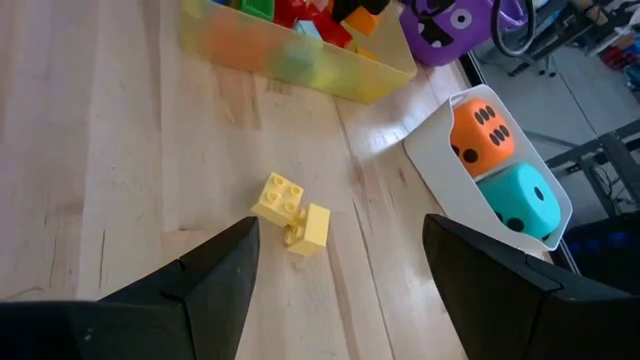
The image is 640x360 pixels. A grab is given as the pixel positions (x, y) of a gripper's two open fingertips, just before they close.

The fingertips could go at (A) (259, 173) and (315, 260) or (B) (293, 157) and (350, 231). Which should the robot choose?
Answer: A

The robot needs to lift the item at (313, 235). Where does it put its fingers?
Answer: [[267, 235], [308, 194]]

